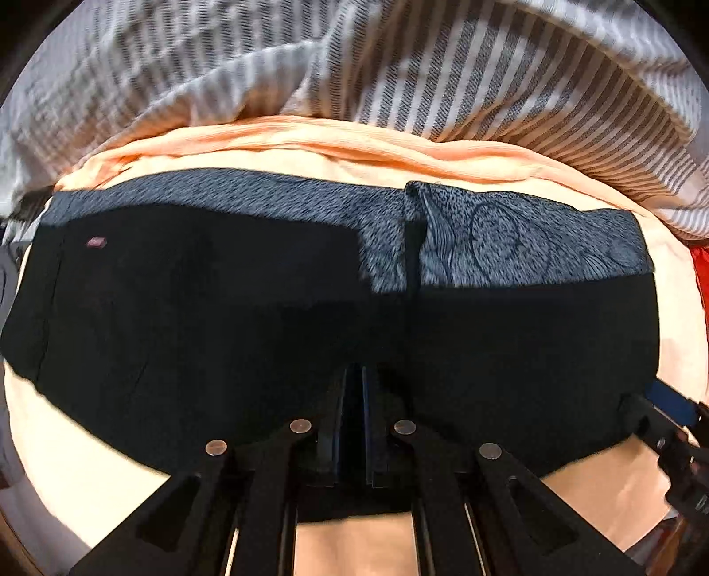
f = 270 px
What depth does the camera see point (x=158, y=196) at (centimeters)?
15.8 centimeters
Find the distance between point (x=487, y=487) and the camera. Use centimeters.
5.1 centimeters
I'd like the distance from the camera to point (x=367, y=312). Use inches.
5.6 inches
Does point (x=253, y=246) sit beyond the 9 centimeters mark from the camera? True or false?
true
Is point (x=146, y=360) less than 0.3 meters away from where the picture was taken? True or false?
true
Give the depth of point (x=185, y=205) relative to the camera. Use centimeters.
15.8 centimeters
